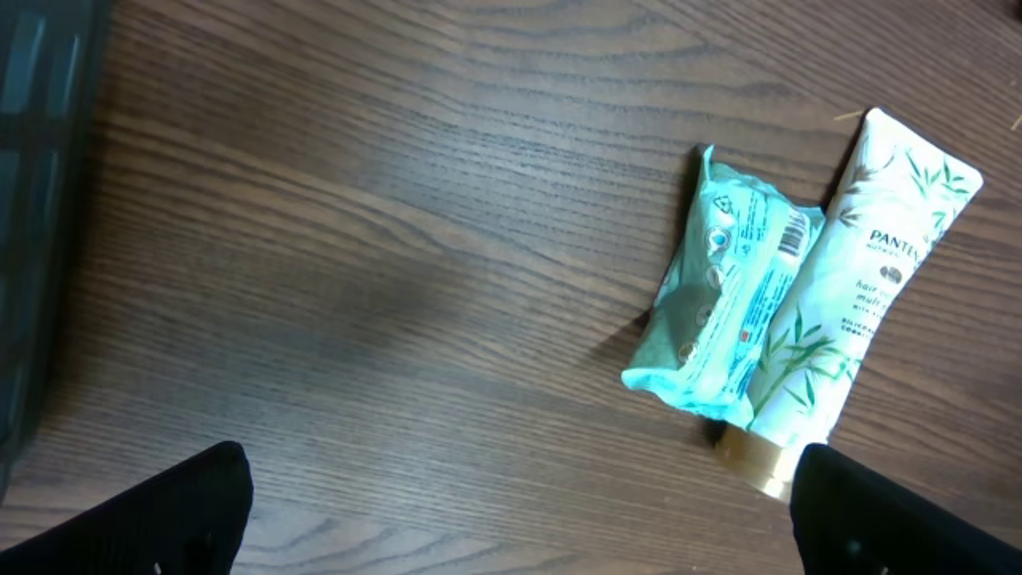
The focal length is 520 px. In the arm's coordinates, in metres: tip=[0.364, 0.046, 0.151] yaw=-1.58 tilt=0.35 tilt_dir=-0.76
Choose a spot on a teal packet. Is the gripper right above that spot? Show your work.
Teal packet: at (751, 232)
Going straight down, the gripper lands at: (430, 292)
Error right in the image ≈ 0.149 m
Error up in the image ≈ 0.029 m
Image right, in the arm's axes = (cos(yaw), sin(yaw)) = (cos(-1.58), sin(-1.58)) = (-0.009, -1.000)
Image up, in the arm's axes = (-sin(yaw), cos(yaw)) = (1.000, -0.009)
Move = error right × image right + error up × image up = 0.149 × (-0.009, -1.000) + 0.029 × (1.000, -0.009) = (0.028, -0.149) m
New position = tip + move = (0.364, 0.046) + (0.028, -0.149) = (0.392, -0.103) m
Length of the move = √(0.028² + (-0.149)²) = 0.152 m
Lined up (within 0.02 m)? 0.152 ≥ 0.02, so no
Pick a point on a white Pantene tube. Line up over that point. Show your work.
White Pantene tube: at (906, 189)
Going straight down, the gripper lands at: (430, 292)
Error right in the image ≈ 0.251 m
Error up in the image ≈ 0.050 m
Image right, in the arm's axes = (cos(yaw), sin(yaw)) = (cos(-1.58), sin(-1.58)) = (-0.009, -1.000)
Image up, in the arm's axes = (-sin(yaw), cos(yaw)) = (1.000, -0.009)
Move = error right × image right + error up × image up = 0.251 × (-0.009, -1.000) + 0.050 × (1.000, -0.009) = (0.048, -0.251) m
New position = tip + move = (0.364, 0.046) + (0.048, -0.251) = (0.412, -0.205) m
Length of the move = √(0.048² + (-0.251)²) = 0.256 m
Lined up to begin with (within 0.02 m)? 0.256 ≥ 0.02, so no
